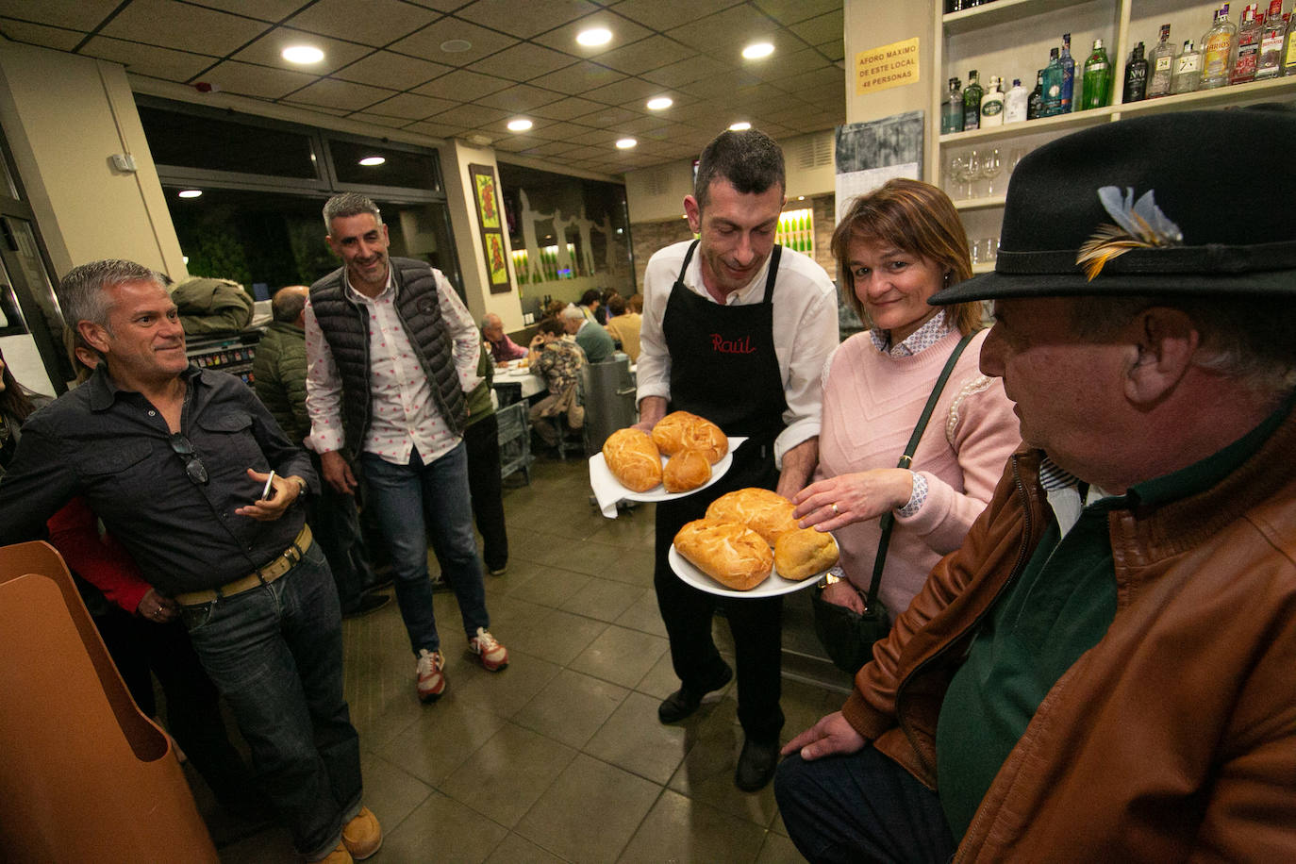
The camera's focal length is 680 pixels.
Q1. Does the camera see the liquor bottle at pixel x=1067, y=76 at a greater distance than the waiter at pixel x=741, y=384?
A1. Yes.

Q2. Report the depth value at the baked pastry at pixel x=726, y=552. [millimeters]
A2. Around 1323 mm.

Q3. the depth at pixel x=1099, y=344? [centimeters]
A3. That's 73.8 cm.

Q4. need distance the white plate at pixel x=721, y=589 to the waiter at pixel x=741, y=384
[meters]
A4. Approximately 0.604 m.

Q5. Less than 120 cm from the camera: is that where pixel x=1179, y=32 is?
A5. No.

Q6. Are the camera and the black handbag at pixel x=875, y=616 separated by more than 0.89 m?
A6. Yes.

